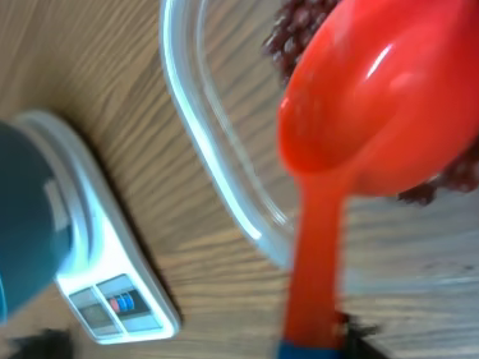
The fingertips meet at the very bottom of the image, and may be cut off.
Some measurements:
the scoop seen at (397, 81) along-axis offset from the jaw tips (inches) = 1.5
TCP lateral offset to the scale seen at (111, 289) (inches; use signs: + is right) = -3.2
side offset from the gripper to the scoop seen at (397, 81) (inches; positive means right) = 1.9
gripper approach offset of the scale seen at (111, 289) (inches) = 8.3
